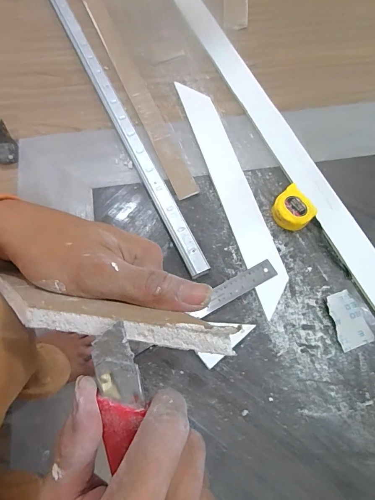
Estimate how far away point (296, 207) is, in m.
0.65
